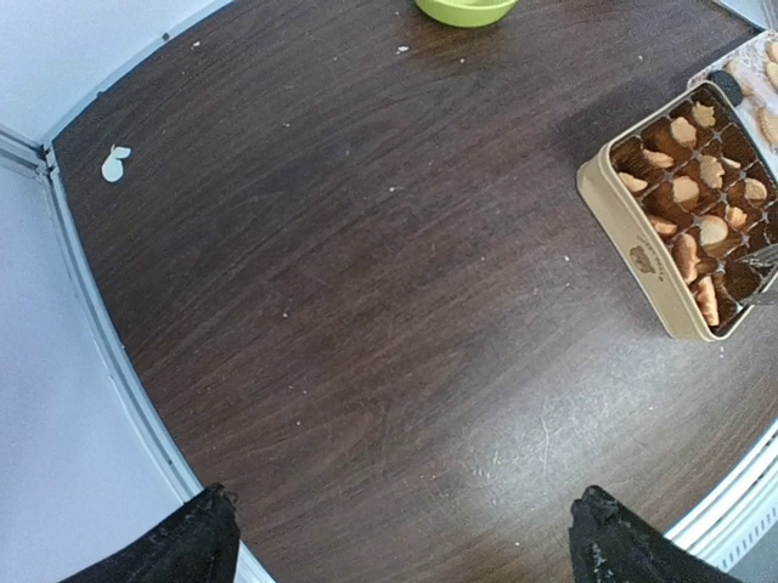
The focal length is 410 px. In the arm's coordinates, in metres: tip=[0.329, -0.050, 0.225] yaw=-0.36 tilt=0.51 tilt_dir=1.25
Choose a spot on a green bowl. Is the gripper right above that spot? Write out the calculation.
Green bowl: pixel (450, 15)
Going straight down, the gripper lands at: (409, 397)
Error right in the image ≈ 0.036 m
Error up in the image ≈ 0.321 m
Image right, in the arm's axes = (cos(yaw), sin(yaw)) = (cos(-0.36), sin(-0.36)) = (0.936, -0.352)
Image up, in the arm's axes = (-sin(yaw), cos(yaw)) = (0.352, 0.936)
Move = error right × image right + error up × image up = 0.036 × (0.936, -0.352) + 0.321 × (0.352, 0.936) = (0.147, 0.288) m
Goal = tip + move = (0.329, -0.050) + (0.147, 0.288) = (0.476, 0.238) m
Length of the move = √(0.147² + 0.288²) = 0.323 m
Lined up (within 0.02 m)? 0.323 ≥ 0.02, so no
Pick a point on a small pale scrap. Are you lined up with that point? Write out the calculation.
Small pale scrap: pixel (112, 169)
Going straight down, the gripper lands at: (409, 397)
Error right in the image ≈ -0.287 m
Error up in the image ≈ 0.201 m
Image right, in the arm's axes = (cos(yaw), sin(yaw)) = (cos(-0.36), sin(-0.36)) = (0.936, -0.352)
Image up, in the arm's axes = (-sin(yaw), cos(yaw)) = (0.352, 0.936)
Move = error right × image right + error up × image up = -0.287 × (0.936, -0.352) + 0.201 × (0.352, 0.936) = (-0.198, 0.289) m
Goal = tip + move = (0.329, -0.050) + (-0.198, 0.289) = (0.131, 0.239) m
Length of the move = √((-0.198)² + 0.289²) = 0.350 m
Lined up (within 0.02 m)? 0.350 ≥ 0.02, so no
